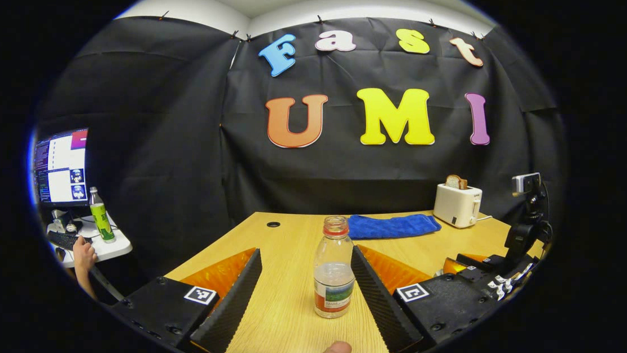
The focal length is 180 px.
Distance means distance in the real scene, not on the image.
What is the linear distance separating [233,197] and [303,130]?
49.8cm

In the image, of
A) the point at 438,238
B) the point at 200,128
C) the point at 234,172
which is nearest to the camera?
the point at 438,238

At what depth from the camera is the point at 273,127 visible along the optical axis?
769mm

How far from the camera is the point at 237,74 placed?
0.790 m

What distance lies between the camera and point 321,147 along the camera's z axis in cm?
73.0

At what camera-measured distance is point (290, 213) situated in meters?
0.796

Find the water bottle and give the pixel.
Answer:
(333, 274)

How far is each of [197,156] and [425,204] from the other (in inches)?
41.07

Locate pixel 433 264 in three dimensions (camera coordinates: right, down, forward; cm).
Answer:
(29.4, 24.4, 31.3)

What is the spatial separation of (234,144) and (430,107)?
3.070 ft

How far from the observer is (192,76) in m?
0.590

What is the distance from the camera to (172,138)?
1.852 feet

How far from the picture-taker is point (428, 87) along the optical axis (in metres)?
0.610

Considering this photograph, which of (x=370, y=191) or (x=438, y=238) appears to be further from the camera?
(x=370, y=191)

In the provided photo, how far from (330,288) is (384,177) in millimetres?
586

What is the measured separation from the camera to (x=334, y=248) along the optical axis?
0.181m

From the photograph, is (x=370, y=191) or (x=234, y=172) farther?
(x=234, y=172)

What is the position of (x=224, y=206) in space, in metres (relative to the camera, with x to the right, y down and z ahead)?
(-0.430, 0.169, 0.777)
